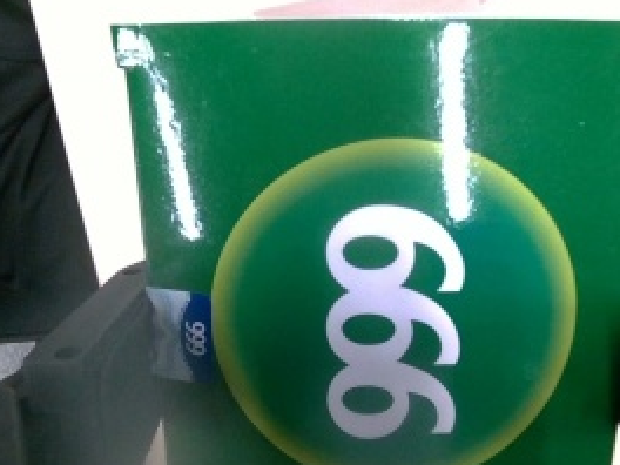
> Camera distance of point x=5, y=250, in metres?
Approximately 0.388 m.
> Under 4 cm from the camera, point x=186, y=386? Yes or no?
no
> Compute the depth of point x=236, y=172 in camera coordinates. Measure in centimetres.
7.3 cm from the camera.
